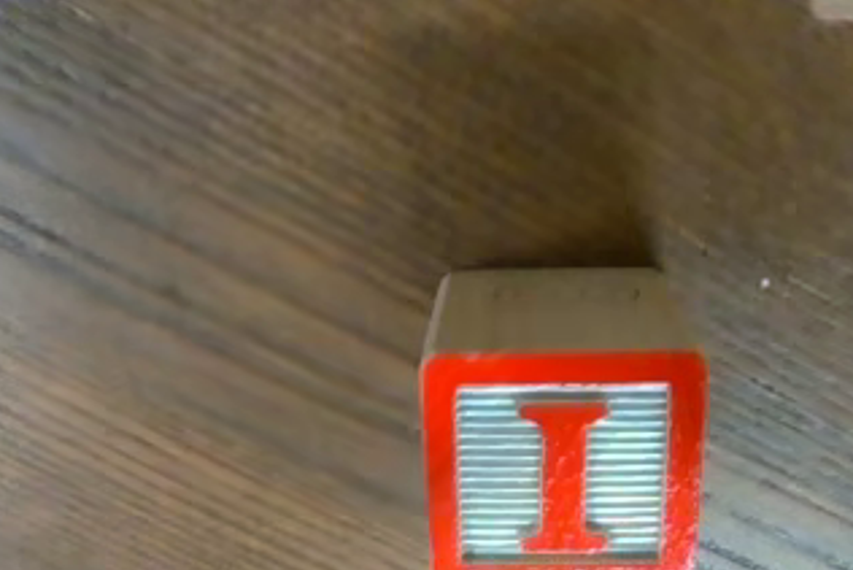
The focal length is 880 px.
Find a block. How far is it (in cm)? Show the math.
Pixel: (565, 363)
Edges: (425, 432), (703, 432)
Span in pixels = 703 - 425 = 278 px
Actual span ≈ 3.0 cm
Distance from the camera = focal length × actual span / span in pixels = 880 × 3.0 / 278 = 9.5 cm
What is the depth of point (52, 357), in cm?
12.2
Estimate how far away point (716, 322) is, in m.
0.122
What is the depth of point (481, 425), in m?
0.093
